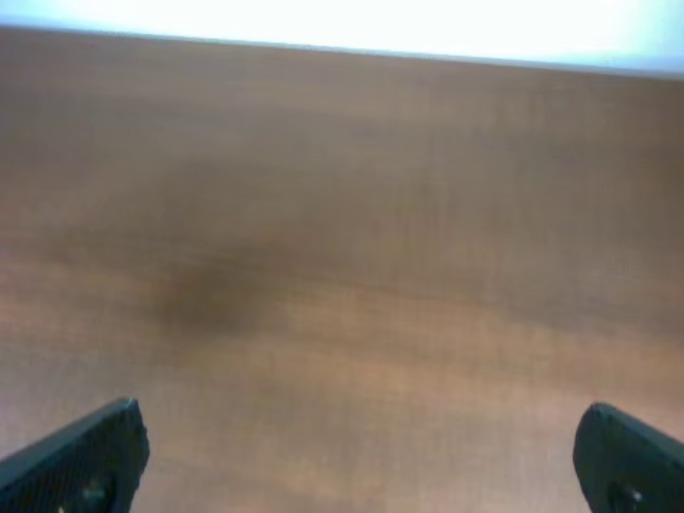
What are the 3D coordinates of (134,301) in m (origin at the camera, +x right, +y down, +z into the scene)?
(-0.210, 0.046, 0.478)

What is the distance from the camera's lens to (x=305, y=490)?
1.226 ft

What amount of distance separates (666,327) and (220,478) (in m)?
0.424

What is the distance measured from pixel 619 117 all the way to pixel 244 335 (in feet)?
1.727

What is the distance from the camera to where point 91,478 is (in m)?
0.078

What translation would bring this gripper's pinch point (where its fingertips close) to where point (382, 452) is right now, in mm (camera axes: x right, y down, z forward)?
(31, 129, 290)

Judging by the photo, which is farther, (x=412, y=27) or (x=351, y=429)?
(x=412, y=27)

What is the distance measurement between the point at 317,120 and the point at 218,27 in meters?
0.266

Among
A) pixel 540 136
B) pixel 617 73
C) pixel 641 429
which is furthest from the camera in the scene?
pixel 617 73

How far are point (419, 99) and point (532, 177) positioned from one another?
0.187 meters

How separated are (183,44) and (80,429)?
75.3 cm

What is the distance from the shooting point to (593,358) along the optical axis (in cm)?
41.1

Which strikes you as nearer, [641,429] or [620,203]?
[641,429]

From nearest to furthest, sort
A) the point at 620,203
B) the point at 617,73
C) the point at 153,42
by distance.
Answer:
1. the point at 620,203
2. the point at 617,73
3. the point at 153,42

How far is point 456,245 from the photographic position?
1.594ft

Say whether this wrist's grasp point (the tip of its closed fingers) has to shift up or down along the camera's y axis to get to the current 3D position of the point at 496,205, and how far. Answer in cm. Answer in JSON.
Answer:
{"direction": "up", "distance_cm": 9.1}

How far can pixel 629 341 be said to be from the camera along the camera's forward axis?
417mm

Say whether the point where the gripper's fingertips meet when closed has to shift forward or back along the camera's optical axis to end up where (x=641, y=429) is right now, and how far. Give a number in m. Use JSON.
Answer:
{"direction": "back", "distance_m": 0.019}

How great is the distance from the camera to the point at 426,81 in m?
0.629

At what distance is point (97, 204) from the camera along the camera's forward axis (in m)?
0.552

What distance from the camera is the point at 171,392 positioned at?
425mm

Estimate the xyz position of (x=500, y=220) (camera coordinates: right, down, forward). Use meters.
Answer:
(0.174, -0.040, 0.498)

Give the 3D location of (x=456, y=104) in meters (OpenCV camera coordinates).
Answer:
(0.151, -0.200, 0.600)

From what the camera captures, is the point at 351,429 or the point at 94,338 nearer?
the point at 351,429

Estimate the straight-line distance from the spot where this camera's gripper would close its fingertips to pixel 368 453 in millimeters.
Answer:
318

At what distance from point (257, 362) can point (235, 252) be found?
0.419 ft

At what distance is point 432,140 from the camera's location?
1.871ft
